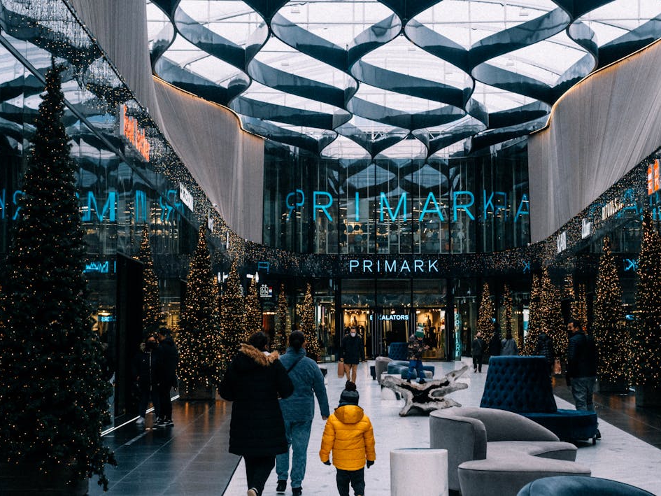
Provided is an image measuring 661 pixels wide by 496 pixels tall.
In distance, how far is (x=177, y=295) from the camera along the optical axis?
1834cm

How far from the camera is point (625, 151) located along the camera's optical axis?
19.2 meters

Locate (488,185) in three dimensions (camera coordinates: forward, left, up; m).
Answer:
(38.08, -7.13, 2.81)

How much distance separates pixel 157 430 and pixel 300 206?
2616cm

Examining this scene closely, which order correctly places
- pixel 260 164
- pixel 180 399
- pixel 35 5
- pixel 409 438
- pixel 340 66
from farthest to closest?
pixel 260 164 → pixel 340 66 → pixel 180 399 → pixel 409 438 → pixel 35 5

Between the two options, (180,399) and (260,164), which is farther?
(260,164)

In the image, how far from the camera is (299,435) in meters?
7.50

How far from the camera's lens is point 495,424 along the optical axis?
8.02 m

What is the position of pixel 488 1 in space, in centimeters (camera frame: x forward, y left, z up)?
(1954, -366, 570)

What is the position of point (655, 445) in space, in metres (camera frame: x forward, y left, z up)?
(10.31, -4.01, -2.43)

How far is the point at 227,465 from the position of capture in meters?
9.23

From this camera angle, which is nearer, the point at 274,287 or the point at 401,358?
the point at 401,358

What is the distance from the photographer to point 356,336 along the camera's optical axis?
2184 cm

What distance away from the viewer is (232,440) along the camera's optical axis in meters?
6.44

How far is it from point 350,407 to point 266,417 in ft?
2.08

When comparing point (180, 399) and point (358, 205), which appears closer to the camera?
point (180, 399)

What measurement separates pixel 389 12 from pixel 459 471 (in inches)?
623

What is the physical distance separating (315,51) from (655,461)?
49.1ft

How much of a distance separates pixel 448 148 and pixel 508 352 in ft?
51.7

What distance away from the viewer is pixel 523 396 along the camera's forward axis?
1018 centimetres

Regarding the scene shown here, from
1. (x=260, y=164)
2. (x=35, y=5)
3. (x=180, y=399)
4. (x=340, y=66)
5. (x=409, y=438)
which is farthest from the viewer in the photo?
(x=260, y=164)

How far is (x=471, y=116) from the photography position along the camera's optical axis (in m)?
29.9

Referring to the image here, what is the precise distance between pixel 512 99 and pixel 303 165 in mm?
12135
